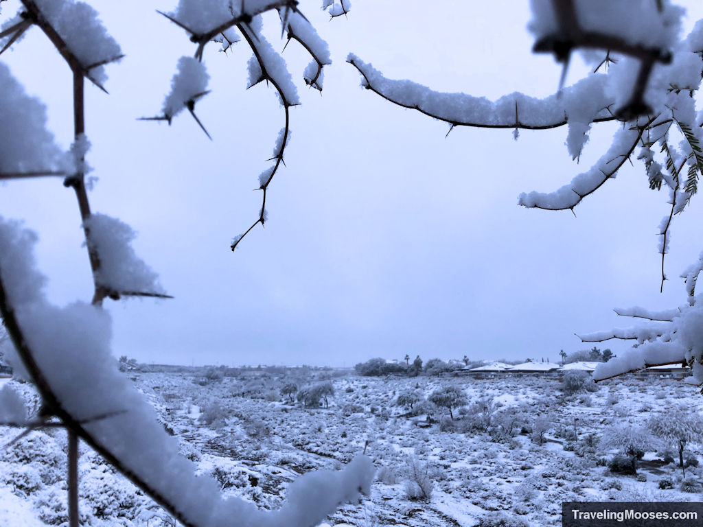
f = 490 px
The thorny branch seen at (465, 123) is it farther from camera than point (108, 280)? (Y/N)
Y.
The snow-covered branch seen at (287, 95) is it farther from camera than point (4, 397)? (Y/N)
Y.
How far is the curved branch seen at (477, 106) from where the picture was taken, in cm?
56.0 cm.
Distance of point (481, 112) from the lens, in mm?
Approximately 559 mm.
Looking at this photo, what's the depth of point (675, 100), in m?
Approximately 0.563 m.
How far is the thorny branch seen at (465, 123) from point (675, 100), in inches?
Around 9.6 in.
